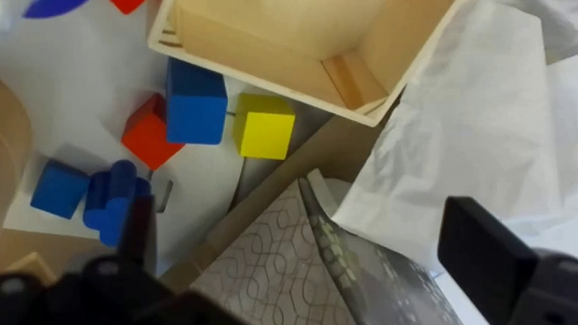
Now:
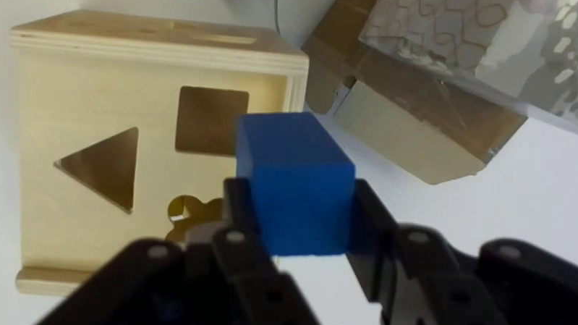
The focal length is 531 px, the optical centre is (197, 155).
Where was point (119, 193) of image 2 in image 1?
out of view
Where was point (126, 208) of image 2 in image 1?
out of view
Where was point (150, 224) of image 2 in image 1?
out of view
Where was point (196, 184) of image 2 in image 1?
out of view
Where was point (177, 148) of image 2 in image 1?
out of view
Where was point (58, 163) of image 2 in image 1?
out of view
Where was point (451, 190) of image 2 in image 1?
out of view
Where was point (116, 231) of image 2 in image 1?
out of view
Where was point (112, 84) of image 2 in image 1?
out of view
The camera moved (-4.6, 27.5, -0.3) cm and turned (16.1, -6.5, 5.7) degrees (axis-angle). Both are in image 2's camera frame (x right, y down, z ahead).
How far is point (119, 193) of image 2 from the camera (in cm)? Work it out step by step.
Same point in image 1: out of view, so can't triangulate
Depth by eye ≈ 28.5 cm
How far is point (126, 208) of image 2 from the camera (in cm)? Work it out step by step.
Same point in image 1: out of view, so can't triangulate
Depth by eye ≈ 28.6 cm
